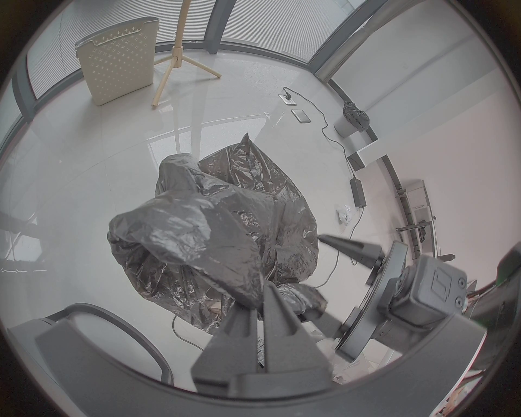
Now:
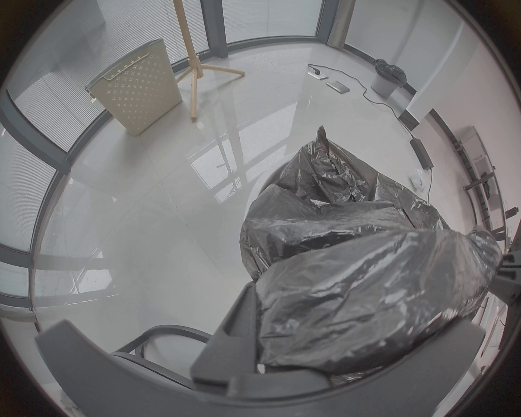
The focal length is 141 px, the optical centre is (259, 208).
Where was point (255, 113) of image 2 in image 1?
[212, 118]
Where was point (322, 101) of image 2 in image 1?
[279, 125]
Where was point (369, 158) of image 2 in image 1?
[302, 186]
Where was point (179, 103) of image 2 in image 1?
[149, 85]
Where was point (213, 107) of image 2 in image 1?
[176, 101]
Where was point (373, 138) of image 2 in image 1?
[314, 169]
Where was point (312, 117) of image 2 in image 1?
[263, 137]
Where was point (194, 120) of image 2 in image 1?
[154, 107]
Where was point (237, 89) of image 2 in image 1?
[206, 90]
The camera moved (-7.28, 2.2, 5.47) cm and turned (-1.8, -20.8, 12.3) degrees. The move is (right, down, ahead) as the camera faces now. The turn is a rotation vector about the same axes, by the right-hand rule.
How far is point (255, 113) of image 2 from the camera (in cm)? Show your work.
In image 1: (212, 118)
Lens distortion: too large to triangulate
Depth: about 54.0 cm
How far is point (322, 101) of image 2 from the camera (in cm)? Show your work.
In image 1: (279, 125)
Lens distortion: too large to triangulate
Depth: about 58.4 cm
